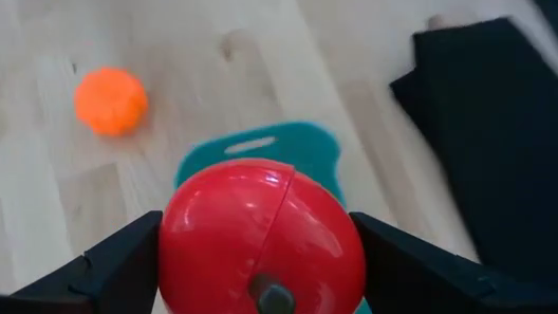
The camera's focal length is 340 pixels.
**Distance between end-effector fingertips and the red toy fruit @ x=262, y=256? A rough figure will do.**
30 millimetres.

